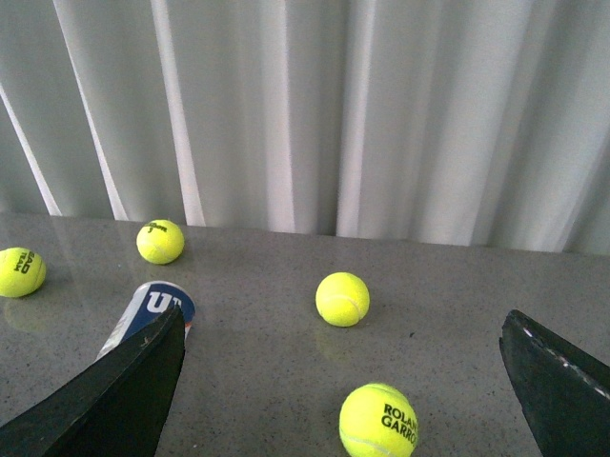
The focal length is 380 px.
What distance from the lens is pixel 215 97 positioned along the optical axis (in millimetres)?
583

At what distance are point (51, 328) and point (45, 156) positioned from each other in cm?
34.1

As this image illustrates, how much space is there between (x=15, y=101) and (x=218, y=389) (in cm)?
56.1

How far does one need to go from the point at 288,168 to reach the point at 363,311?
0.271m

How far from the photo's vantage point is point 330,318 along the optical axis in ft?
1.521

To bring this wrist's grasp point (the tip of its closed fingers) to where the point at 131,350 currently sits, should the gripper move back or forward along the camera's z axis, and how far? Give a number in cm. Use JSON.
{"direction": "back", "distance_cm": 2.1}

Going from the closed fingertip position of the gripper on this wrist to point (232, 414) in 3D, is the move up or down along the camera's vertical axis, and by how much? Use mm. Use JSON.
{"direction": "down", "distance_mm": 159}

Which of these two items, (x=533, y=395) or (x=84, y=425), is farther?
(x=533, y=395)

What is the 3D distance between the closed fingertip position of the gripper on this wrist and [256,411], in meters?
0.325

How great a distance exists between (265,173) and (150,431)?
1.917 ft

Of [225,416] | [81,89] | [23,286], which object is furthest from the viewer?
[81,89]

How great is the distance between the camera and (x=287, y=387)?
0.405 meters

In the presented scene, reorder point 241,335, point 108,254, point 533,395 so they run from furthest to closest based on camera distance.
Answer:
point 108,254, point 241,335, point 533,395

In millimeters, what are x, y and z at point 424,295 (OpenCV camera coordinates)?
(170, 90, 543)

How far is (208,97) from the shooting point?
1.897 feet

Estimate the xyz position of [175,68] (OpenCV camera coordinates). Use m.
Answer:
(-0.185, -0.236, 0.538)

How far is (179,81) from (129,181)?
224 mm

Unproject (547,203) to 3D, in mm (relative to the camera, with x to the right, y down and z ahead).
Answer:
(397, -49, 618)

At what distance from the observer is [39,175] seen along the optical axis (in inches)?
26.54

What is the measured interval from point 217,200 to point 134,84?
227 millimetres

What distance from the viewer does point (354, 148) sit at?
58.8 cm

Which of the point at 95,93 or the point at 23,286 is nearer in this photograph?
the point at 23,286

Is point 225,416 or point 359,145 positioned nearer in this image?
point 225,416

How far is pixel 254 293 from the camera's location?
53.9 centimetres

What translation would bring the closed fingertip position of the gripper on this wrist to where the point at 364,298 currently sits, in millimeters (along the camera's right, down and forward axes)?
(64, 57, 364)

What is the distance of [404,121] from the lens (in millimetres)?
582

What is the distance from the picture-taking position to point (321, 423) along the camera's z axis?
0.369 meters
